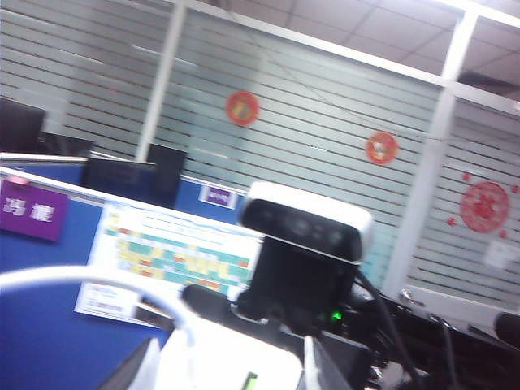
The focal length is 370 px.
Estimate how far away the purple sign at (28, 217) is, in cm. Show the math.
Actual size ≈ 7.5 cm
Edge pixels: (25, 233), (36, 188)
Size in pixels = sqrt((36 - 25)^2 + (233 - 188)^2) = 46 px
Distance from the camera = focal length * actual size / size in pixels = 370 * 7.5 / 46 = 60.3 cm
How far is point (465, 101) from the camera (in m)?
1.607
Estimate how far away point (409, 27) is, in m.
2.167
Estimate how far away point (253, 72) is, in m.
1.580
